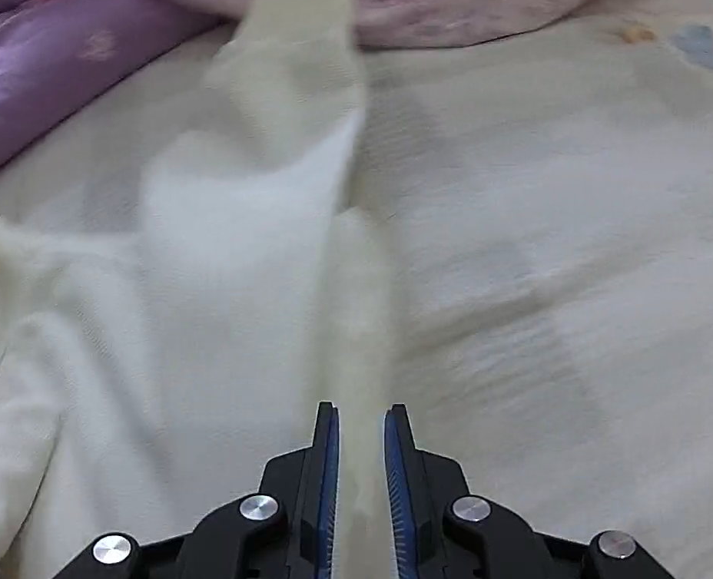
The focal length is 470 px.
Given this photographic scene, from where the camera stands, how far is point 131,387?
23.6 centimetres

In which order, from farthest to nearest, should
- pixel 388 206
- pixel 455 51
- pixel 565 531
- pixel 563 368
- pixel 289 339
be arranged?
1. pixel 455 51
2. pixel 388 206
3. pixel 289 339
4. pixel 563 368
5. pixel 565 531

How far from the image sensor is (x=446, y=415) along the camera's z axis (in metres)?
0.20

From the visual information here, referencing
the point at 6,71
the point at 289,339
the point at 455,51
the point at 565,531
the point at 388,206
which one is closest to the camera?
the point at 565,531

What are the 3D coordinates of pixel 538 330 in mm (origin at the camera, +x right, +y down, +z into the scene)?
(83, 18, 204)

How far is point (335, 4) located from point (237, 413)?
0.30m

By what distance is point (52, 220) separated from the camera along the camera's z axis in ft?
1.07

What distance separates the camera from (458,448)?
0.19m

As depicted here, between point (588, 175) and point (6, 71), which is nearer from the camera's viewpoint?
point (588, 175)

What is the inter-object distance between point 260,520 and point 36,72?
1.634 ft

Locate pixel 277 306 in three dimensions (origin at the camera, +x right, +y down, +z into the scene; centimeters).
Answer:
(-4.0, 0.8, 23.9)

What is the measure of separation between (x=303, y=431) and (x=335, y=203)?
126 millimetres

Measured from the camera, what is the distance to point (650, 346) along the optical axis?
0.19m

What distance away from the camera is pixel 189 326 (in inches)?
9.66

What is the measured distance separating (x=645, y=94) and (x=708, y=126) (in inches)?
1.95

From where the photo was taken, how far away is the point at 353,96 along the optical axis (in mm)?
304

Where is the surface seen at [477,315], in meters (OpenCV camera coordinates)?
(0.056, 0.012, 0.214)

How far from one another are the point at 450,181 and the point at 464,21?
0.15 metres

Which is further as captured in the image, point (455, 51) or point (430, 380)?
point (455, 51)

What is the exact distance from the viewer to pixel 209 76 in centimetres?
33.8

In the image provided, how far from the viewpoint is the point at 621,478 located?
0.536 feet

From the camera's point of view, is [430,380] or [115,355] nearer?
[430,380]

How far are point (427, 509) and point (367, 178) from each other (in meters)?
0.21
